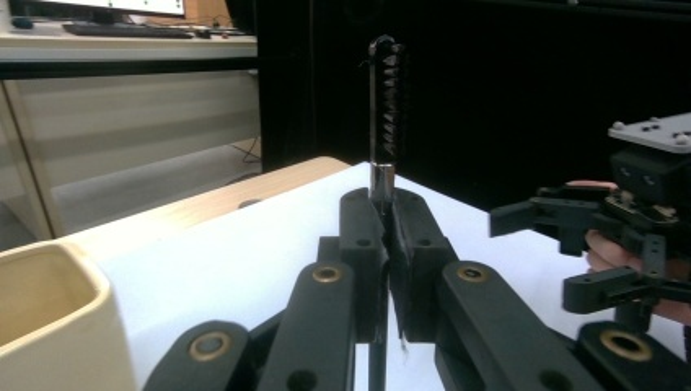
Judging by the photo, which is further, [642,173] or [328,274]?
[642,173]

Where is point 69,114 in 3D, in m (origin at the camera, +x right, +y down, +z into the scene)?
(-0.955, -0.278, 1.208)

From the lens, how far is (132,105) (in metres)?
1.364

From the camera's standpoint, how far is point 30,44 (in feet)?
3.426

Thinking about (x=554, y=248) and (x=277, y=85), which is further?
(x=277, y=85)

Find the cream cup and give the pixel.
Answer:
(51, 318)

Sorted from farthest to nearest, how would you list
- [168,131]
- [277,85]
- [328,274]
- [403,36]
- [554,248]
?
[168,131], [277,85], [403,36], [554,248], [328,274]

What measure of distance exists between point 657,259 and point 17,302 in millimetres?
392

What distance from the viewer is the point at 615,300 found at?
0.664 feet

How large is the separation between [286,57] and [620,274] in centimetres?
136.0

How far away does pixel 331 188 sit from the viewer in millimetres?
578

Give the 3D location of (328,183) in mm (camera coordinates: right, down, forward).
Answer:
(-30, -21, 592)

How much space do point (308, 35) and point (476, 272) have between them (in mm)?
1452

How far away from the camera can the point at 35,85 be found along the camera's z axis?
110.8 centimetres

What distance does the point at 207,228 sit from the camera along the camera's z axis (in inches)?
17.36

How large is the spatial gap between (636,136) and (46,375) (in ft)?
1.198

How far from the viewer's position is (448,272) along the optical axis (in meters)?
0.072

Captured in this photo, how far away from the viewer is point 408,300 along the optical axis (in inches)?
3.13
